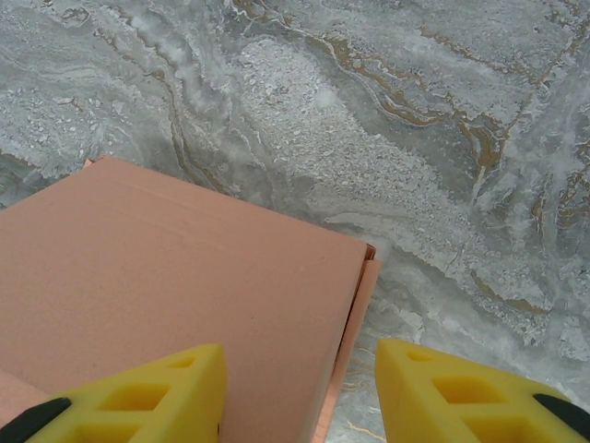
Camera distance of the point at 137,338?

Its depth is about 114 mm.

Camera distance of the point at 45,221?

Its depth is about 145 mm.

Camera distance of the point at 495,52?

Its depth is about 204 mm.

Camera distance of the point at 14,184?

Its depth is about 240 mm.

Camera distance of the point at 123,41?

Its depth is about 247 mm.

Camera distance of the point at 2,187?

Its depth is about 241 mm.

